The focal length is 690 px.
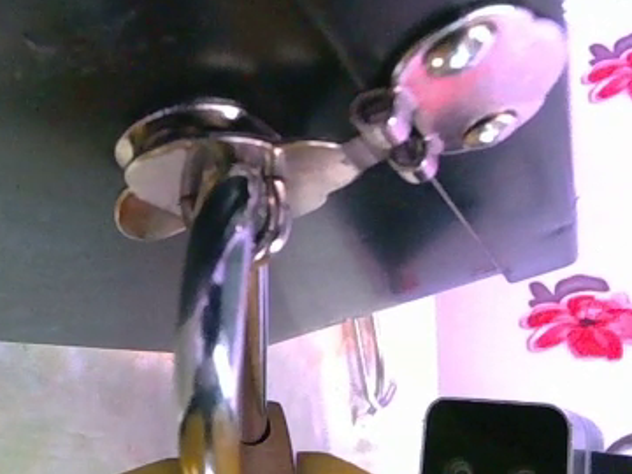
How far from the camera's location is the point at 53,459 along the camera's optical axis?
0.550 ft

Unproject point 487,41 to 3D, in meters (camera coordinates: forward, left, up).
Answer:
(0.066, -0.016, 0.018)

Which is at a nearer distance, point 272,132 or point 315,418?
point 272,132

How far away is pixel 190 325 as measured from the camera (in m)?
0.064

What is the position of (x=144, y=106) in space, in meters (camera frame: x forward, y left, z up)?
(0.070, 0.018, 0.014)

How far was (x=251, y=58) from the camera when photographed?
0.066 m

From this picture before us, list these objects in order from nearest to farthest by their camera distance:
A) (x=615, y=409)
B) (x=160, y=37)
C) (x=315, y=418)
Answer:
(x=160, y=37) → (x=315, y=418) → (x=615, y=409)

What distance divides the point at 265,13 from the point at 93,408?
0.499 ft

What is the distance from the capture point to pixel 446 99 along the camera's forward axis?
0.239 ft

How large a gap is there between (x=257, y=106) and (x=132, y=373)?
5.92 inches

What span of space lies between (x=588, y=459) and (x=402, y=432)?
0.347 m

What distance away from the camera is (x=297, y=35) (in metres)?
0.064

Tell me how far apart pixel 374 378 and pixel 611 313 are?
1.167 feet

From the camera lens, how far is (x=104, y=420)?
18.8 centimetres

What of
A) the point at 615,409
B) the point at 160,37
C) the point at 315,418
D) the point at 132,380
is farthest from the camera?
the point at 615,409

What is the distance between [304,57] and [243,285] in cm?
2.3

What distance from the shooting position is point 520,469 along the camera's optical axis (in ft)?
0.608

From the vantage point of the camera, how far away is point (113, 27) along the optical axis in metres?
0.059

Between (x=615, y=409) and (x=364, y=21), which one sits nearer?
(x=364, y=21)

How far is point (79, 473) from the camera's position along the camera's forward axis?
0.177 meters

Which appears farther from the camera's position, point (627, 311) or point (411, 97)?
point (627, 311)

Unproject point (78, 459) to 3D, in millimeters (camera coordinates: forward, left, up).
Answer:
(176, 63, -59)
